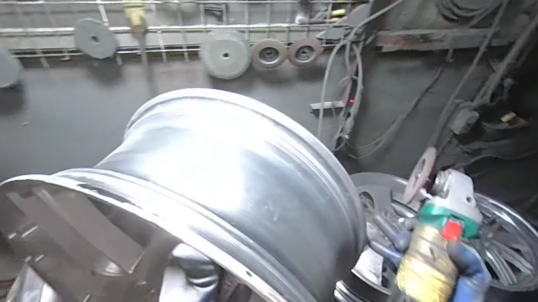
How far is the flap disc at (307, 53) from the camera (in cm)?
71.4
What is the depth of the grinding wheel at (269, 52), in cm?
69.3
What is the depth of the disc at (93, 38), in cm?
60.0
